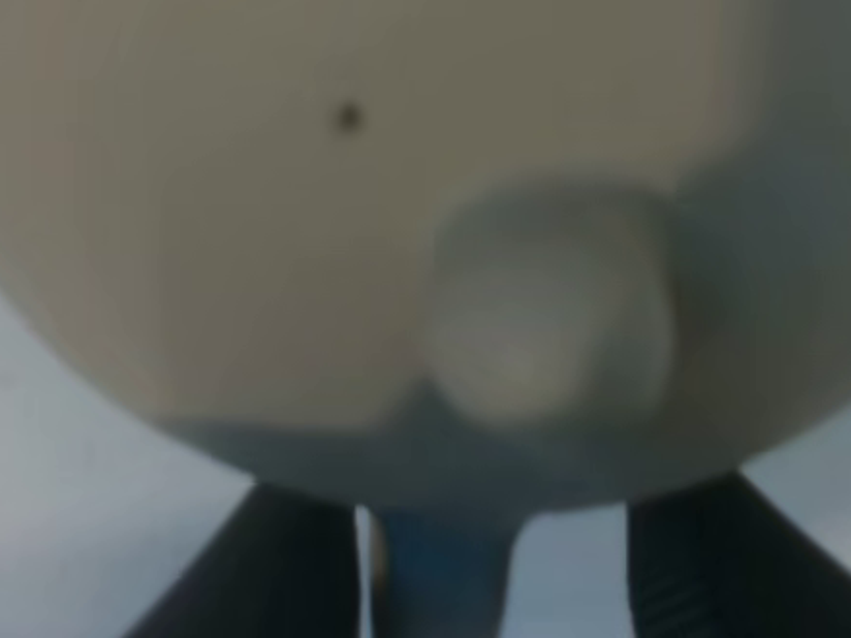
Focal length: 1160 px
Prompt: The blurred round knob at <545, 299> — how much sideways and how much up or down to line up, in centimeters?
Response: right: 0.2, then up: 4.1

